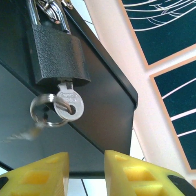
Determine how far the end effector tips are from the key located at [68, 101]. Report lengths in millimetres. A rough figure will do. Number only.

35

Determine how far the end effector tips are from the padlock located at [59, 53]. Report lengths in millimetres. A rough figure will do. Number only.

61

